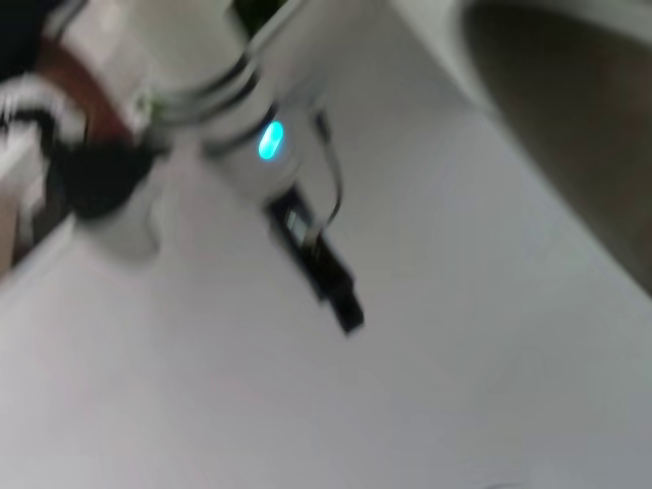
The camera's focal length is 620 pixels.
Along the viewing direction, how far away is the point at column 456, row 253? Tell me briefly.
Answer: About 57.8 centimeters from the camera.
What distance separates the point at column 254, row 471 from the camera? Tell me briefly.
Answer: Approximately 59.7 centimeters.
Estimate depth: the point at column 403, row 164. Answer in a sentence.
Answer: Its depth is about 61.3 centimeters.
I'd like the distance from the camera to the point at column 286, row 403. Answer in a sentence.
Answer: I'd say 60.1 centimeters.
